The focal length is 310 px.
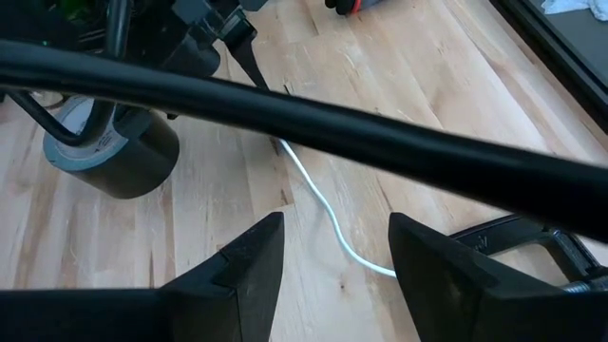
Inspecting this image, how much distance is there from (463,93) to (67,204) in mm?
475

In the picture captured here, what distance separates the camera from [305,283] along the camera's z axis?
11.02 inches

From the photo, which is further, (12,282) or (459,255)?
(12,282)

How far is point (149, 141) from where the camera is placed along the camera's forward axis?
1.034ft

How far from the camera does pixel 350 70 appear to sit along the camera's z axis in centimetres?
38.5

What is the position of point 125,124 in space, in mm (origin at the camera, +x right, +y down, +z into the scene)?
(-152, -39, 252)

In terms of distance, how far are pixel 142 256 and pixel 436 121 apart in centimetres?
34.3

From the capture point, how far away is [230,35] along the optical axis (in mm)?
254

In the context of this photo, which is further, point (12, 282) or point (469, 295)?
point (12, 282)

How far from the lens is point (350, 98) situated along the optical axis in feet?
1.200

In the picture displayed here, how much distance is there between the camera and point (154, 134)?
0.322m

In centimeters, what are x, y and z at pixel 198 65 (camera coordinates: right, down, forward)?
(-7.4, -7.0, 20.1)

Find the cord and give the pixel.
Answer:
[327,205]

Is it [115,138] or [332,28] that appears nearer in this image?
[115,138]

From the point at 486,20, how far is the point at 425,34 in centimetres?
8.0

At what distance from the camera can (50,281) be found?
1.033 feet

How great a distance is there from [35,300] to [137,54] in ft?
0.681

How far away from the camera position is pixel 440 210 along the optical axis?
29.3 cm
